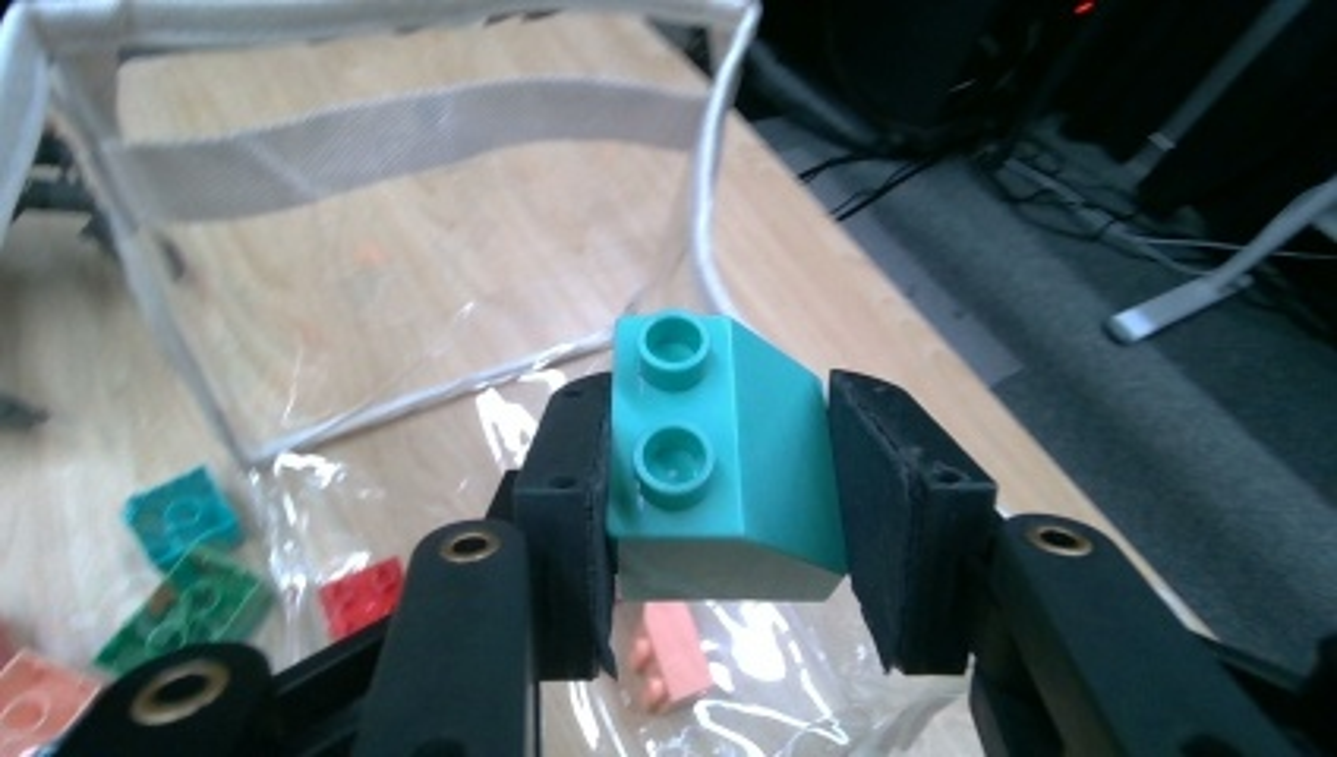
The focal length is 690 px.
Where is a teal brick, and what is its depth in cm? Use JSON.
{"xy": [720, 474], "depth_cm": 8.4}
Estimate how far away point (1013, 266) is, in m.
1.55
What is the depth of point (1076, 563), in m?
0.06
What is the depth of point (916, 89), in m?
1.51
